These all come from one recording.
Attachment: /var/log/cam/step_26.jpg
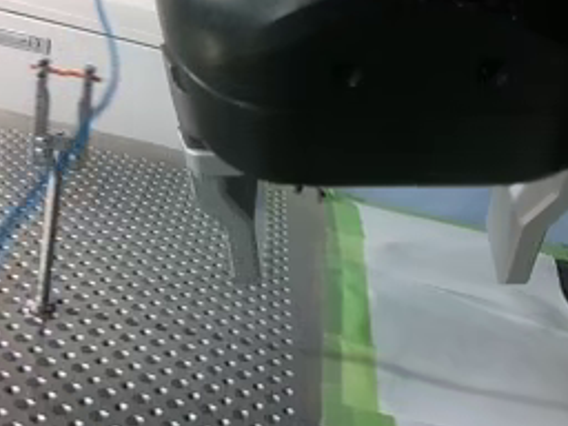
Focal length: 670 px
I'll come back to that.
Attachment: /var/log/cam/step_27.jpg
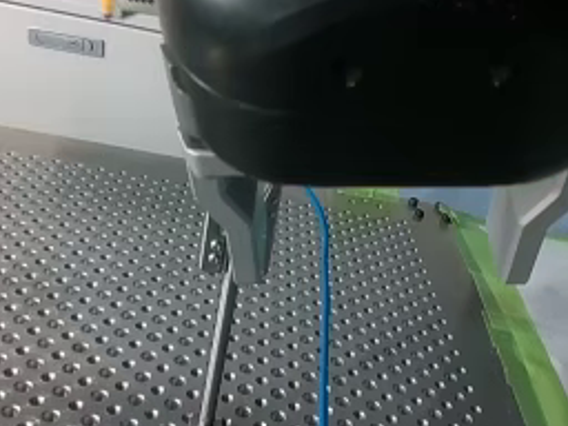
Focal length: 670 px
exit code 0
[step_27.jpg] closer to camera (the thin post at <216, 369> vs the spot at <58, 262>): the thin post at <216, 369>
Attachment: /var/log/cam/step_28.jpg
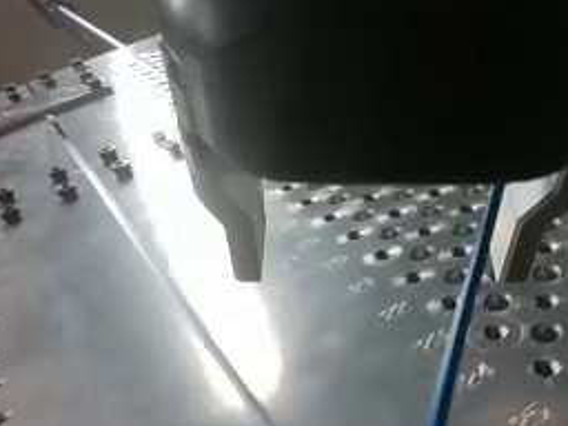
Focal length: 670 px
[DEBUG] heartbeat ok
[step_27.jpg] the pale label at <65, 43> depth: 1116 millimeters
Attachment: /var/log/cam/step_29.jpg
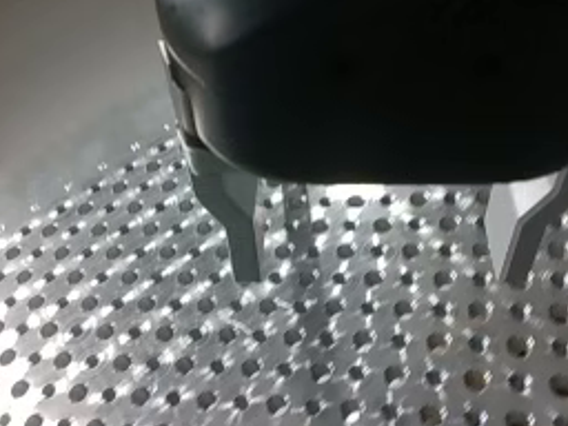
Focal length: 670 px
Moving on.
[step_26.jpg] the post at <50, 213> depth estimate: 440 millimeters
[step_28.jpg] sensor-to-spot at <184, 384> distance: 213 millimeters
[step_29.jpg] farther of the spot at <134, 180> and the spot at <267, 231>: the spot at <134, 180>
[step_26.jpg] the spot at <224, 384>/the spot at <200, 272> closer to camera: the spot at <224, 384>
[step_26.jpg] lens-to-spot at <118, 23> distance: 1272 millimeters
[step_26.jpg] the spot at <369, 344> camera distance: 520 millimeters
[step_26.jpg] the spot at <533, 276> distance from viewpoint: 781 millimeters
